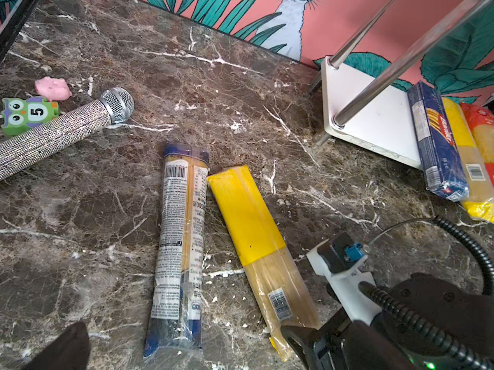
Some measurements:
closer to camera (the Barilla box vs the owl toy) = the owl toy
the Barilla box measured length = 272 millimetres
